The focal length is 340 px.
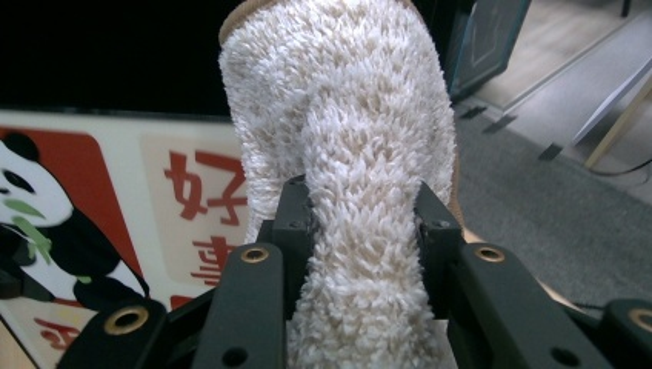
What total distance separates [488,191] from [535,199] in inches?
6.75

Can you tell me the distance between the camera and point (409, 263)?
7.9cm

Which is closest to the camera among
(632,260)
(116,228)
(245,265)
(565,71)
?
(245,265)

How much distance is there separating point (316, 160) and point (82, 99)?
14.2cm

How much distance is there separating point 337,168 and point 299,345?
0.140 feet

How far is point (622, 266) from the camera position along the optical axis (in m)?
1.06

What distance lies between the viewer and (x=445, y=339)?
0.256 ft

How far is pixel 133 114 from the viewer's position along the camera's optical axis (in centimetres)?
16.0

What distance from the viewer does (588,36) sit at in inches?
80.87

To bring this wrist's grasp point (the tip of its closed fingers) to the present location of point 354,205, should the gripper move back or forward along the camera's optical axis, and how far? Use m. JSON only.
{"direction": "back", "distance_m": 0.031}

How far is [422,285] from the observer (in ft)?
0.26

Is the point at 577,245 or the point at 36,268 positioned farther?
the point at 577,245

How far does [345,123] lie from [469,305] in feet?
0.17

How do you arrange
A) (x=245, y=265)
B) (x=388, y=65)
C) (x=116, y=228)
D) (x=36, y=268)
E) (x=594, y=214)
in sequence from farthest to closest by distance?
(x=594, y=214), (x=36, y=268), (x=116, y=228), (x=388, y=65), (x=245, y=265)

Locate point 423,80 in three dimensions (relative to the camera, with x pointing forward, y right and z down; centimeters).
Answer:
(9.3, 2.7, -2.9)

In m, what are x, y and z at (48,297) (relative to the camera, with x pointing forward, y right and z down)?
(0.248, -0.207, 0.085)

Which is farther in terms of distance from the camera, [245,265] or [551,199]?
[551,199]

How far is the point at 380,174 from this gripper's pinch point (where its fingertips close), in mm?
30

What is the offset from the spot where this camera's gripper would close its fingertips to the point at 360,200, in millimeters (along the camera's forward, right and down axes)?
(-31, 0, -3)

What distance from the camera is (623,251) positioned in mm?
1101

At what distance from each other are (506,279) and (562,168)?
1596mm

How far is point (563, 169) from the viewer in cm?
135.1

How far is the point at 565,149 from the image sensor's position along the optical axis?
4.677 ft

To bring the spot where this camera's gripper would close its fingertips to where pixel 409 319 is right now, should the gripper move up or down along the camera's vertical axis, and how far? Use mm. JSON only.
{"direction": "down", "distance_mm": 24}

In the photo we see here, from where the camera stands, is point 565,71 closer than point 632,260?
No

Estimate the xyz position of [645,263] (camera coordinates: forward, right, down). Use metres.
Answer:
(1.068, 1.027, 0.255)

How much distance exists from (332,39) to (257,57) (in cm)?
2.3
